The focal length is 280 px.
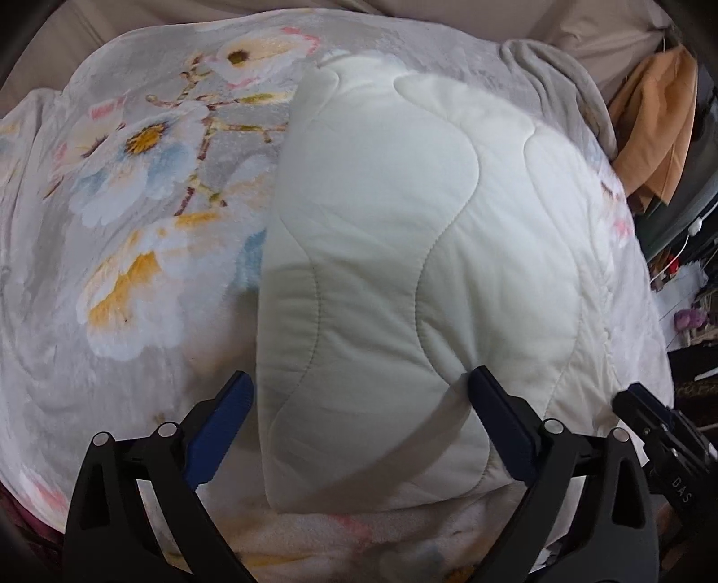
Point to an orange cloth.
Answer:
[655,117]

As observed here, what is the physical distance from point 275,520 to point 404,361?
0.559 feet

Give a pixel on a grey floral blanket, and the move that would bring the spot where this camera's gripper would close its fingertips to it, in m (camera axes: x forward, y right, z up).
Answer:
(135, 215), offset (0.074, -0.227, 0.113)

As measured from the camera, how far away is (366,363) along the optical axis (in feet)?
0.328

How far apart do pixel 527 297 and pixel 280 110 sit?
32.7cm

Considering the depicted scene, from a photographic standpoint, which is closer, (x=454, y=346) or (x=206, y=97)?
(x=454, y=346)

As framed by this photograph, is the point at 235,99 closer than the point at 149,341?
No

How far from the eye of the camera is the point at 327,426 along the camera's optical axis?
9.6 cm

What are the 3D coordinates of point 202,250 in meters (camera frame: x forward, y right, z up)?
(0.207, -0.133, 0.036)

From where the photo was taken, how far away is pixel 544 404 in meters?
0.113

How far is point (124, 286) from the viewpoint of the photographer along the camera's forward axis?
0.183 m

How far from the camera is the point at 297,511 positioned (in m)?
0.100

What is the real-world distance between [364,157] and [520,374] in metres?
0.121

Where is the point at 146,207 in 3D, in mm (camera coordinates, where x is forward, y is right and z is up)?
(210, -215, 87)

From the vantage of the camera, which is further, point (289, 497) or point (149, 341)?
point (149, 341)

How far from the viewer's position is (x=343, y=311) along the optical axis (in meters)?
0.103

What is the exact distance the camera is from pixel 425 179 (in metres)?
0.108

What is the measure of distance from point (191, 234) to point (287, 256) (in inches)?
6.33

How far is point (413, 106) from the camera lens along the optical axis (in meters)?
0.117
